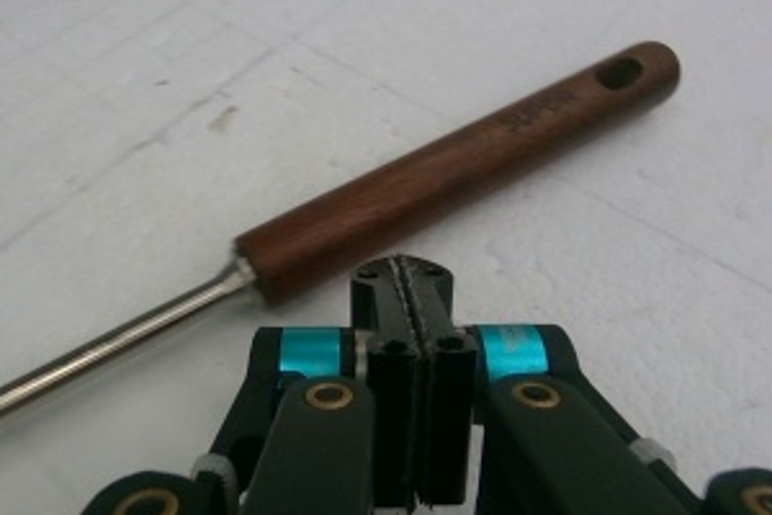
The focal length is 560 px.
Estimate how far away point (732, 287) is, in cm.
12.4
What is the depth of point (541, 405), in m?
0.065
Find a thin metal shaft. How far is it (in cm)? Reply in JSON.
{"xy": [19, 392], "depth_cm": 11.2}
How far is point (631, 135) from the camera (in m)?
0.149
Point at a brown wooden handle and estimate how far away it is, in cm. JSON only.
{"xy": [325, 235], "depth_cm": 12.1}
